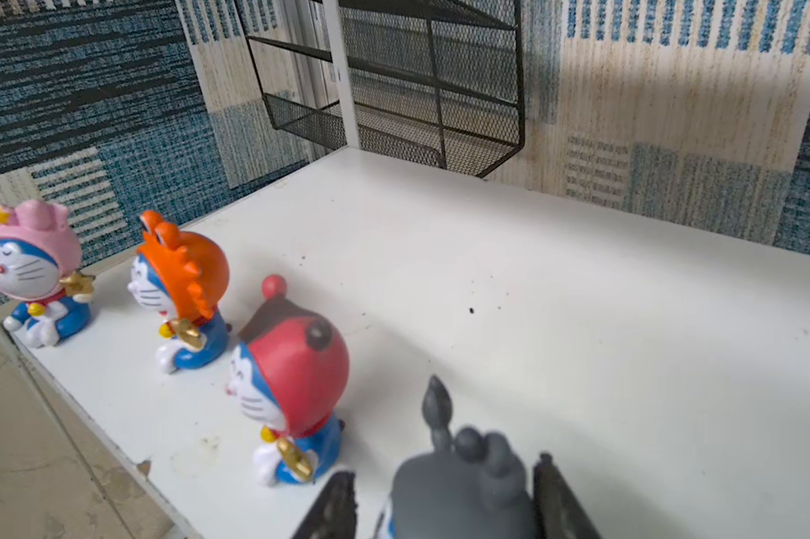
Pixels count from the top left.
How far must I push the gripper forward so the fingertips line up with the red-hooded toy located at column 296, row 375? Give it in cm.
~2.2 cm.
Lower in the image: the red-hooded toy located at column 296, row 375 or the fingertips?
The fingertips.
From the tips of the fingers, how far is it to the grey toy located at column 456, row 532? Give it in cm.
~2.2 cm.
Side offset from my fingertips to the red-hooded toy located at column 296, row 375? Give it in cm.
Left by 3.2 cm.
